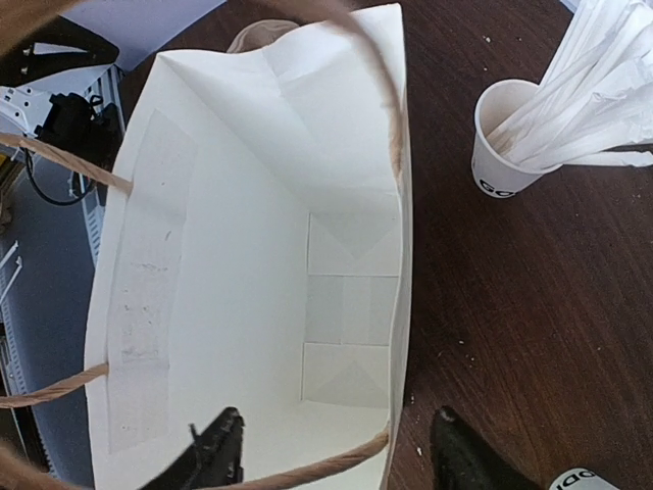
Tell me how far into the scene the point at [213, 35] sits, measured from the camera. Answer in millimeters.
484 mm
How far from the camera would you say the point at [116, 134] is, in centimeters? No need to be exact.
48 cm
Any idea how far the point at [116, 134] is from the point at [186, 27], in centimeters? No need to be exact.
23 cm
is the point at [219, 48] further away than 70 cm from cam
no
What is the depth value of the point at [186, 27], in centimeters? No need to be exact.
51 cm
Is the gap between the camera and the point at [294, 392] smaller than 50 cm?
yes
